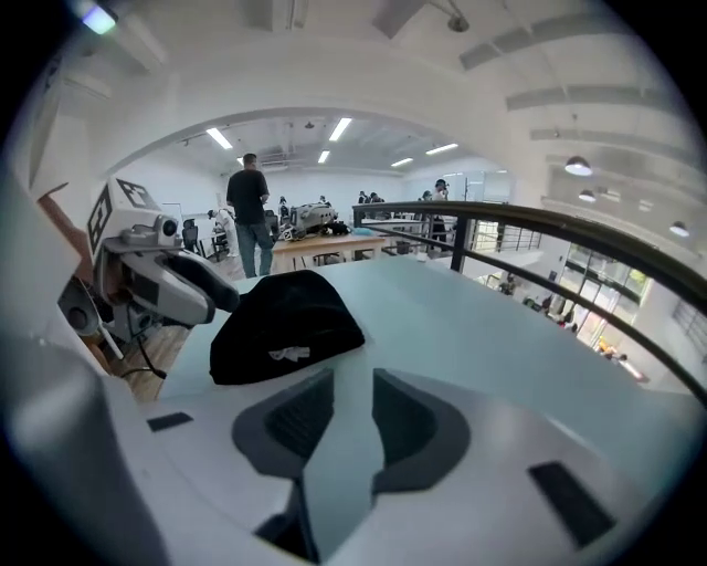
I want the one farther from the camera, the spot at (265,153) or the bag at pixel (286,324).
The spot at (265,153).

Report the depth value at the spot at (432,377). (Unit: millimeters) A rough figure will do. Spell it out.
Two hundred nine millimetres.

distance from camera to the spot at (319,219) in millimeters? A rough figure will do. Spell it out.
One thousand four hundred ninety-four millimetres.

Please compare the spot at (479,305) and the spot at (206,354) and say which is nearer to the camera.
The spot at (206,354).

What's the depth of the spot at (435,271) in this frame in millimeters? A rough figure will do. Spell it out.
Five hundred seventy-five millimetres.

